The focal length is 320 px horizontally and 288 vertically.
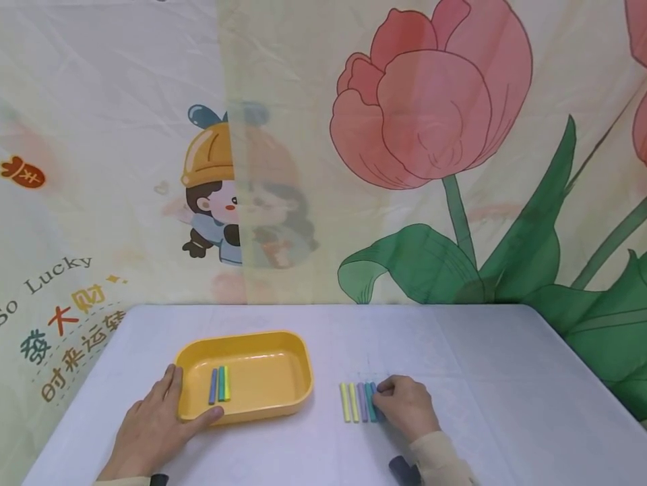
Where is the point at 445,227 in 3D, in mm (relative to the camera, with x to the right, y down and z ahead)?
(239, -34, 651)

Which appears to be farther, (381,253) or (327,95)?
(381,253)

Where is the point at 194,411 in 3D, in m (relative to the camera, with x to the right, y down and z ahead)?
(-0.224, 0.326, 0.538)

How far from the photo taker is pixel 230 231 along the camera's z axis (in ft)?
2.064

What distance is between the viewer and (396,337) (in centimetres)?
73.1

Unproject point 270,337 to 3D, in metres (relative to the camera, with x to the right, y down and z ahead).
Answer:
(-0.105, 0.206, 0.616)

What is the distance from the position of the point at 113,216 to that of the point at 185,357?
330 millimetres

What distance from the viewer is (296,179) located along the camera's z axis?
1.800 ft

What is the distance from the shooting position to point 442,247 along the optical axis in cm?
69.3

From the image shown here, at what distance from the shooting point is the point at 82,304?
660 mm

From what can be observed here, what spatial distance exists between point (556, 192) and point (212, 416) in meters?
0.739

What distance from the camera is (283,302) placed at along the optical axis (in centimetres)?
78.7

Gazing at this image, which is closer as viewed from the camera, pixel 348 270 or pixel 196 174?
pixel 196 174

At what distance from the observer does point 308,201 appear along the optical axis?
58.3 centimetres

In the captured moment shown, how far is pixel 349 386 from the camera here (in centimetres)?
60.9

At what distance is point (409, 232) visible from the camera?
66.1cm

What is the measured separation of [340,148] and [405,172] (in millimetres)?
132

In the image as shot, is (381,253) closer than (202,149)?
No

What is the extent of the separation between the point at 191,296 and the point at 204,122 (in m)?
0.462

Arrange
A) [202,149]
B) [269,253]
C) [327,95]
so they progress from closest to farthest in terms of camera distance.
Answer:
[327,95]
[202,149]
[269,253]

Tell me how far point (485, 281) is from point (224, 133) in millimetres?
665

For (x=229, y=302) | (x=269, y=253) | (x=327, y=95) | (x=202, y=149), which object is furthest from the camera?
(x=229, y=302)

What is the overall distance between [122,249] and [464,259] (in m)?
0.725
